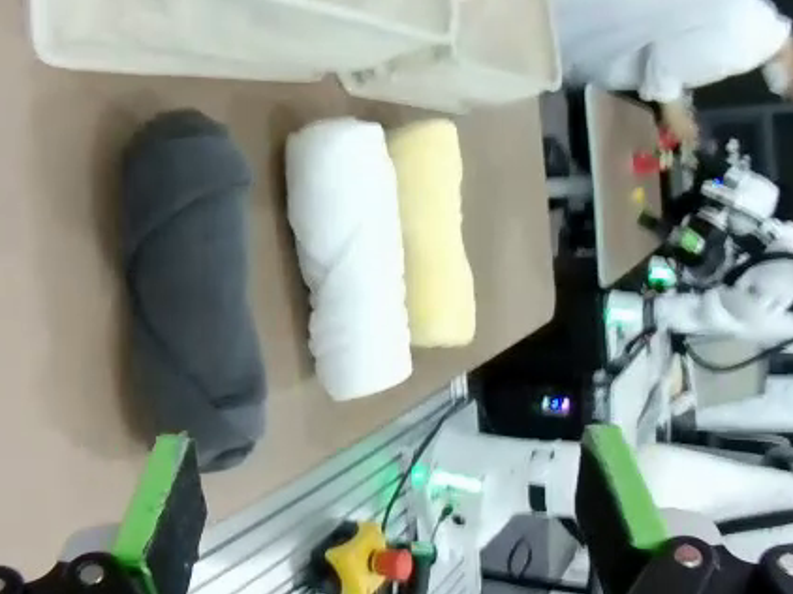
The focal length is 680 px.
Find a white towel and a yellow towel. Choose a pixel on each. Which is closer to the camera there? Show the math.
White towel: at (341, 183), depth ~ 49.6 cm
Yellow towel: at (425, 149), depth ~ 60.6 cm
Comparison: 49.6 < 60.6
Answer: white towel
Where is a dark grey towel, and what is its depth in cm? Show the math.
Pixel: (196, 346)
Opposite edges: (178, 111), (206, 471)
Size in the image = sqrt((206 - 178)**2 + (471 - 111)**2) = 361 px
True size ~ 20.8 cm
Depth = focal length * true size / size in the image = 680 * 20.8 / 361 = 39.2 cm
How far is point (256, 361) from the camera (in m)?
0.391
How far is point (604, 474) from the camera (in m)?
0.120
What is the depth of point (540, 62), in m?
0.761
